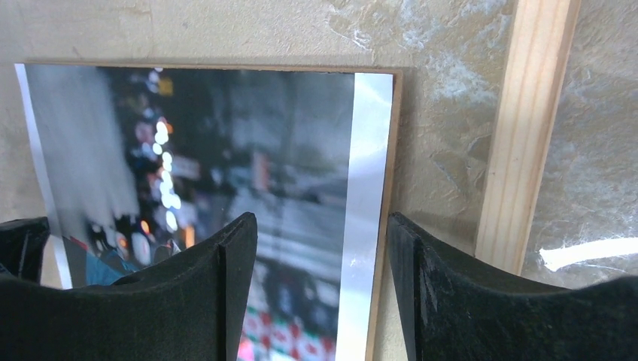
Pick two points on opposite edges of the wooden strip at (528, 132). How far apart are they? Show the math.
Physical span ≈ 1.9 cm
Edge pixels: (494, 125), (549, 137)
Apparent span = sqrt((549 - 494)^2 + (137 - 125)^2) = 56 px
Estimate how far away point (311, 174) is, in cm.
16.1
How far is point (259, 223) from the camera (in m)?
0.184
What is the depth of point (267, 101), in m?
0.161
